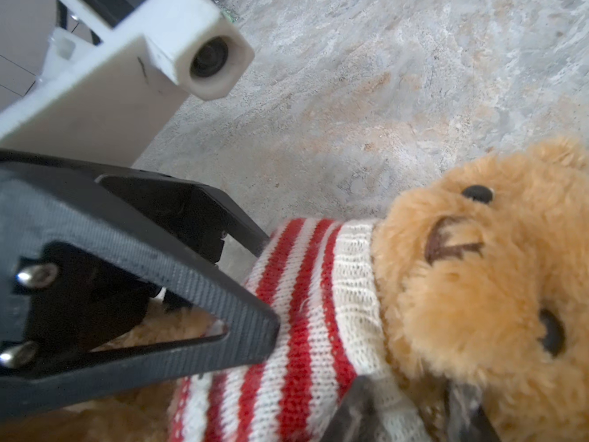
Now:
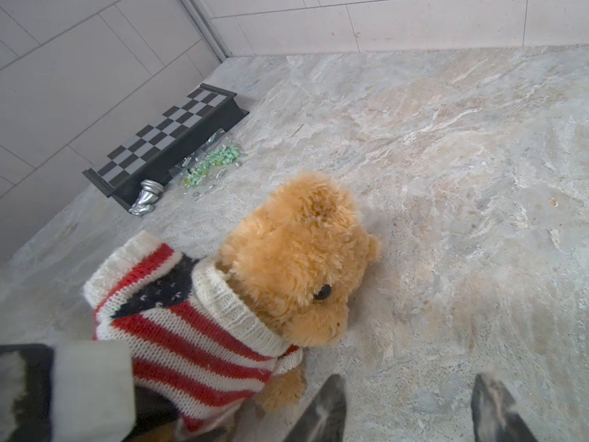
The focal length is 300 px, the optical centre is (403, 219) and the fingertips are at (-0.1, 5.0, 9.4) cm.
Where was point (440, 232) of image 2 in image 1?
[504, 53]
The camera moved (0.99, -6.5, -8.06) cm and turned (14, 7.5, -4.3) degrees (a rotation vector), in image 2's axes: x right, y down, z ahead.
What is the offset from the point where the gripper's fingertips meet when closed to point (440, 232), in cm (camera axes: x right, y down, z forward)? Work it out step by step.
Match in image 1: (504, 53)
Lens distortion: small, but non-square pixels can throw off triangulation
Estimated depth ≈ 33.0 cm
Right of the camera = (x - centre x) × depth / focal length = (440 - 403) × 33.0 / 300 = 4.1 cm
Down from the camera = (y - centre y) × depth / focal length = (232 - 219) × 33.0 / 300 = 1.4 cm
From the fingertips = (right, down, depth) - fingertips = (4.1, 1.4, 33.0) - (-0.1, 5.0, 9.4) = (4.2, -3.6, 23.6) cm
Would closing now pinch that exact spot? no
